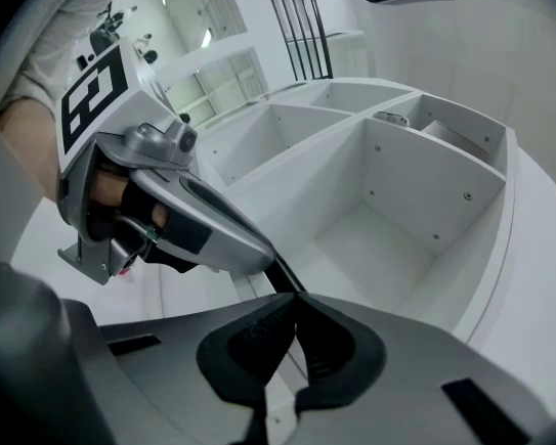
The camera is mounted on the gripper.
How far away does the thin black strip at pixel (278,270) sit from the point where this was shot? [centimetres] 12.3
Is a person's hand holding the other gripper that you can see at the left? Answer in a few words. Yes, it is.
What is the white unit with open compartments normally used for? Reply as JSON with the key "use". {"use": "storing or displaying things"}
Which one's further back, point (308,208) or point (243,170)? point (243,170)
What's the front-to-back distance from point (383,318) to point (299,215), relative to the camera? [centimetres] 25.9
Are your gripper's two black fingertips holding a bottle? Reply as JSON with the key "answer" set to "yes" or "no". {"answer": "no"}
